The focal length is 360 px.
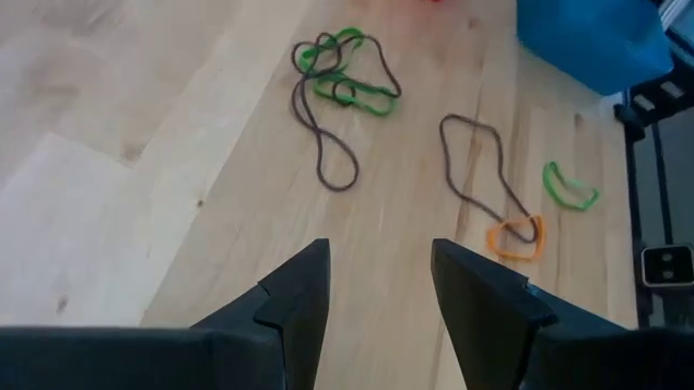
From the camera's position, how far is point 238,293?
21.4 centimetres

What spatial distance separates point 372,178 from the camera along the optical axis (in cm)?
27.9

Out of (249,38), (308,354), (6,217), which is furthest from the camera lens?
(249,38)

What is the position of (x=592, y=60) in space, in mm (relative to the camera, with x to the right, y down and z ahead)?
(296, -162, 422)

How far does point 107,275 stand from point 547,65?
49.7cm

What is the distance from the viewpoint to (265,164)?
0.813ft

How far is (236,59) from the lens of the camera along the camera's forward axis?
0.873 ft

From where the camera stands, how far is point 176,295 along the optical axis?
20.1cm

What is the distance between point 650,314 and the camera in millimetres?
356

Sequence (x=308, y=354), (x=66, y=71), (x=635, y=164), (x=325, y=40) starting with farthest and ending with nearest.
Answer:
1. (x=635, y=164)
2. (x=325, y=40)
3. (x=66, y=71)
4. (x=308, y=354)

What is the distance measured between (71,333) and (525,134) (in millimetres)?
411

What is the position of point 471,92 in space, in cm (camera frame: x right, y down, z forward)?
(12.8, -10.5, 36.3)

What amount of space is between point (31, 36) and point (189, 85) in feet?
0.296

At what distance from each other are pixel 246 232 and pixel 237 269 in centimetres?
2.4

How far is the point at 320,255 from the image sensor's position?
9.2cm

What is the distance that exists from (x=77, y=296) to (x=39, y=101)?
0.116 meters

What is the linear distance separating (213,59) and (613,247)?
43.0cm

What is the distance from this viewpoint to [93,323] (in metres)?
0.182

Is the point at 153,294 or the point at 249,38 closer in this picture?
the point at 153,294

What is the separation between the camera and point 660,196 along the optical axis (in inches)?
80.62

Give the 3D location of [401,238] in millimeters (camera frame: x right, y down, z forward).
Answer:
(42, 34, 272)

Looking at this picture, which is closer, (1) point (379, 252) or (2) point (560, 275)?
(1) point (379, 252)

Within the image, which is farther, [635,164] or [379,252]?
[635,164]
